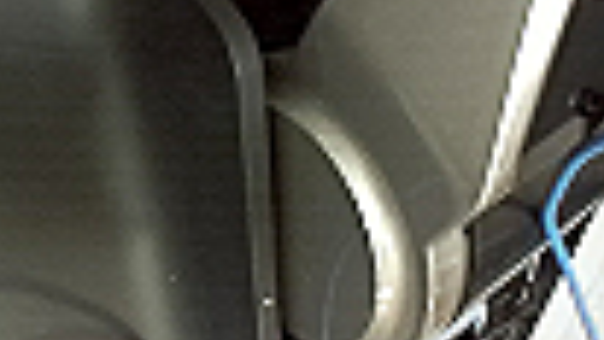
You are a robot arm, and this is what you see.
Operator: Tell me the distance from the viewpoint to the point at [237, 85].
Robot: Approx. 15.9 cm.
Operator: Tell me the distance from the viewpoint to the point at [120, 67].
Robot: Approx. 17.1 cm.
Operator: Tell me the distance from the viewpoint to the point at [2, 231].
Robot: Approx. 16.2 cm.
Operator: Tell me the distance from the viewpoint to the point at [202, 14].
Robot: Approx. 15.7 cm.
Operator: Tell me the distance from the viewpoint to the point at [255, 196].
Robot: Approx. 17.6 cm.
